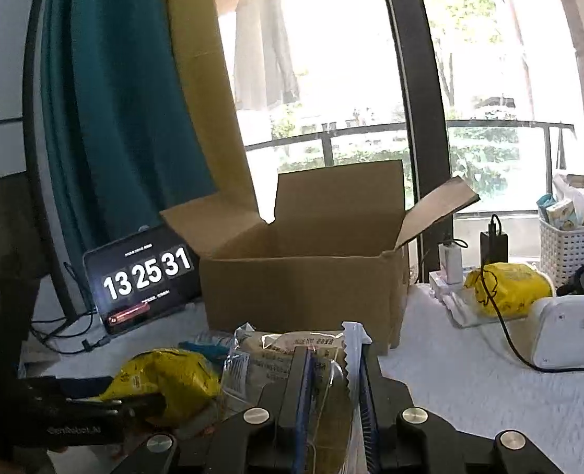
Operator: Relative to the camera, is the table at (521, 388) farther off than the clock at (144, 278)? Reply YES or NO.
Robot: NO.
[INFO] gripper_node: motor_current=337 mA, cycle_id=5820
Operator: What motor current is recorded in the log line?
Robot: The recorded motor current is 337 mA.
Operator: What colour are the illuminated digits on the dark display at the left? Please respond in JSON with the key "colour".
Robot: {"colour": "white"}
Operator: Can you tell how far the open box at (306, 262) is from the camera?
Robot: 0.377 m.
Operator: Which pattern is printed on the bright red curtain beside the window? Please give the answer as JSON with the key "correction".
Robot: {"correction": "The curtain beside the window is not bright red; it is a dark teal colour and appears plain."}
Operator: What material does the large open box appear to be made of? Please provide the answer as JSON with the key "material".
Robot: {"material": "cardboard"}
